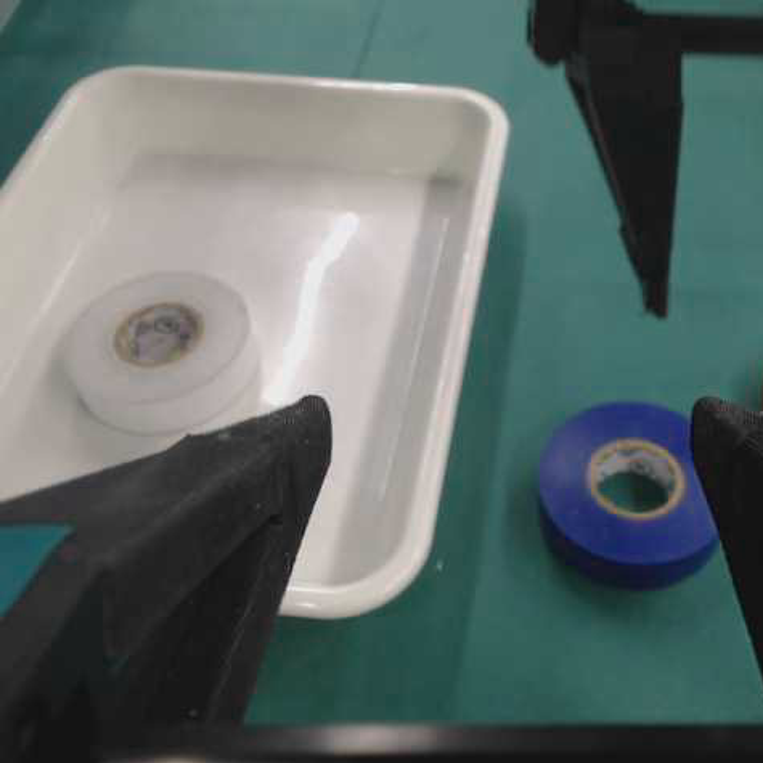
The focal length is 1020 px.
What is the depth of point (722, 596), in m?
0.38
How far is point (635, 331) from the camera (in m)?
0.47
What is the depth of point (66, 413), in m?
0.43
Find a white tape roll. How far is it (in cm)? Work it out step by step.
Position in the image: (163, 354)
Edges: (74, 383), (250, 324)
Apparent size = √((250 − 74)² + (383 − 324)²) = 186 px
Real size ≈ 7.4 cm
Distance from the camera = focal length × real size / apparent size = 1020 × 7.4 / 186 = 40.6 cm
